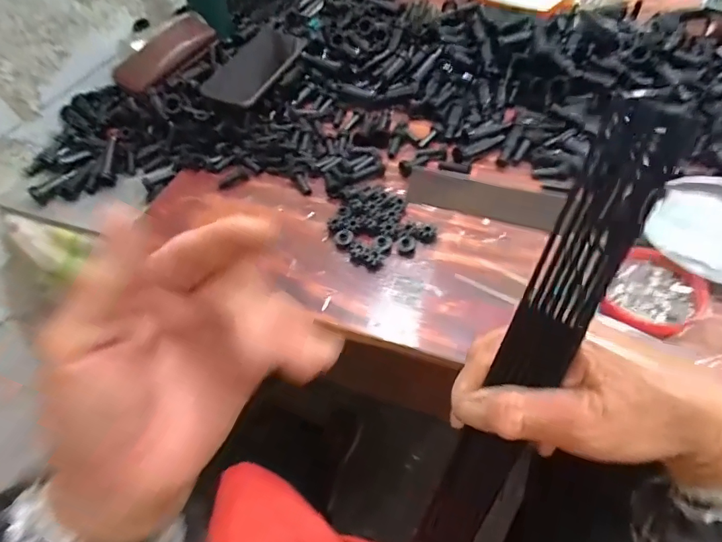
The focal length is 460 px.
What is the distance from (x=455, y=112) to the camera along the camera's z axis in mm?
585

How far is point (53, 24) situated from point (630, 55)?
739 mm

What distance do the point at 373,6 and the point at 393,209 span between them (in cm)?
48.8

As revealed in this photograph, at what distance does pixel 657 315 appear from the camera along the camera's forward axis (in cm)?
38.3

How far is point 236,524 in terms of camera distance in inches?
18.67

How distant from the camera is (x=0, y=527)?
196 millimetres

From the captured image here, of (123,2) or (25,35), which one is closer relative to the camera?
(25,35)

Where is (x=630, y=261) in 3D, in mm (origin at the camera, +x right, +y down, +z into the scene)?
(249, -9, 421)

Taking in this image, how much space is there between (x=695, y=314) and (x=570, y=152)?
21.4 centimetres

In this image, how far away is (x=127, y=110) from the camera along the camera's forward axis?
0.627 metres

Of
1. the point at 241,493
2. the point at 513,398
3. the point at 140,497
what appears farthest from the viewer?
the point at 241,493

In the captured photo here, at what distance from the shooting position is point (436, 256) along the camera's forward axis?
45.8 cm

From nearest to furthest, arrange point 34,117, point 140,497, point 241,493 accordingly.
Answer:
point 140,497 → point 241,493 → point 34,117

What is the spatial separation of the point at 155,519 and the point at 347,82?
23.23 inches

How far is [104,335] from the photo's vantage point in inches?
6.88

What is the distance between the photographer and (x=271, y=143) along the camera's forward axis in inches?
22.02

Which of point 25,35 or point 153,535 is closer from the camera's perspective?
point 153,535

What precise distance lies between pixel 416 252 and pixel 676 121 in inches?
13.41

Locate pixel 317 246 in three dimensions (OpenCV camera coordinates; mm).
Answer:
(-45, -26, 478)

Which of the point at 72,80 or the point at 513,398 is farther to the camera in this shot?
the point at 72,80

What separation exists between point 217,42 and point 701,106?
653mm

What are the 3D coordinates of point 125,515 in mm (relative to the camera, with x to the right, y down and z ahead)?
(-99, 103, 192)

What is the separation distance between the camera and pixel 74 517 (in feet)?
0.628
